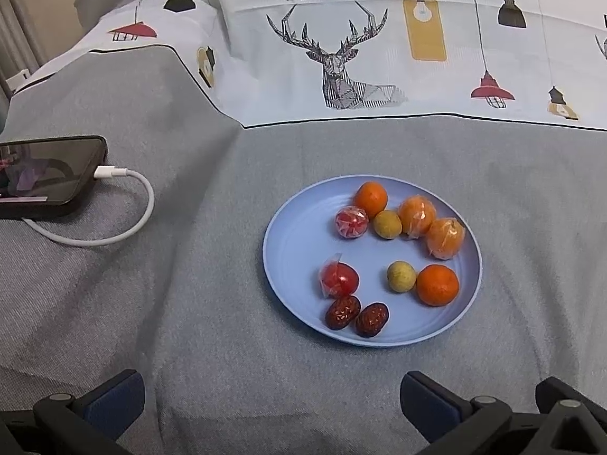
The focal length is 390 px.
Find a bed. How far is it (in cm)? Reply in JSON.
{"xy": [207, 360], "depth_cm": 30.2}
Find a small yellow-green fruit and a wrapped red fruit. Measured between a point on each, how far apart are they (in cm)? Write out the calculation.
Small yellow-green fruit: at (401, 276), depth ≈ 32.0 cm
Wrapped red fruit: at (339, 279), depth ≈ 32.2 cm
Difference in the image plane ≈ 5.3 cm
Depth difference = 32.2 - 32.0 = 0.2 cm
Straight-line distance = √(difference in the image plane² + depth difference²) = √(5.3² + 0.2²) = 5.3 cm
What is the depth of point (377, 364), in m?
0.296
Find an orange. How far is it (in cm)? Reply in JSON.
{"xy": [438, 284], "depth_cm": 30.6}
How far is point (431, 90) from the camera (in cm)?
52.0
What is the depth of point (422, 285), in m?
0.313
